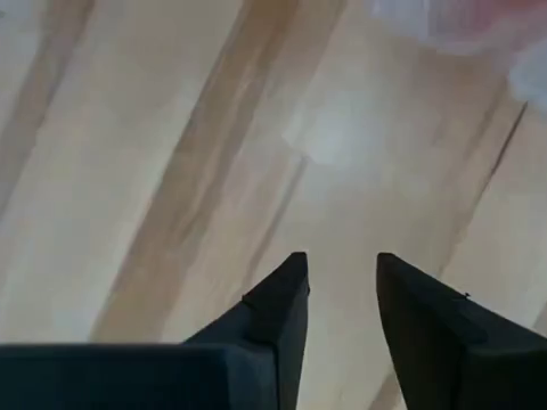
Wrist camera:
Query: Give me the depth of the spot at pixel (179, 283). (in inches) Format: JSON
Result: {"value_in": 7.1}
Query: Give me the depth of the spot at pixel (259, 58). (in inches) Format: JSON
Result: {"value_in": 6.7}
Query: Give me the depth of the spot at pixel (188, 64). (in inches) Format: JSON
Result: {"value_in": 7.0}
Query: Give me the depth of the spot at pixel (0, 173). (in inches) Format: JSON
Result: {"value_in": 7.9}
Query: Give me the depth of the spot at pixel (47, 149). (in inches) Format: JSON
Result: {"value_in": 7.6}
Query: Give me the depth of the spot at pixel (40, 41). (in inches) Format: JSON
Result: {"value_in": 7.6}
